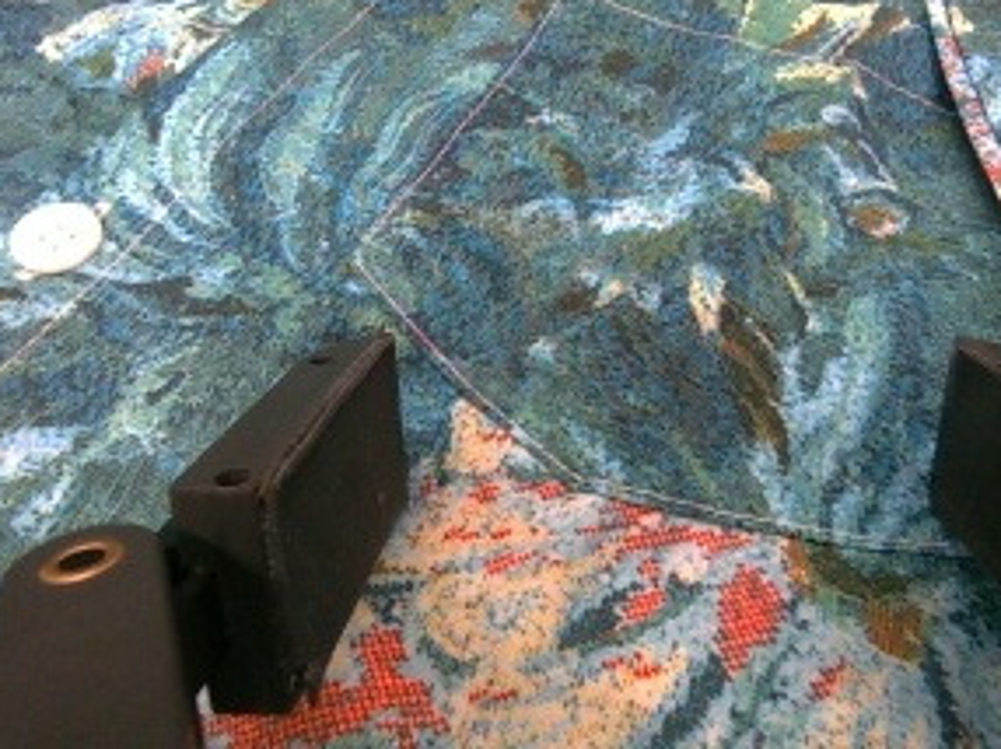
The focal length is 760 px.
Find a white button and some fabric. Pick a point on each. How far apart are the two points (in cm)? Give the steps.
White button: at (54, 236), depth ≈ 14.9 cm
Fabric: at (649, 260), depth ≈ 14.1 cm
Offset across the image ≈ 11.7 cm
Depth offset = 14.9 − 14.1 = 0.8 cm
Distance = √(offset across the image² + depth offset²) = √(11.7² + 0.8²) = 11.7 cm
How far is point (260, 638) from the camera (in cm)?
6.7
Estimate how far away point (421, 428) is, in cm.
12.7
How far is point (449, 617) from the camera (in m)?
0.112
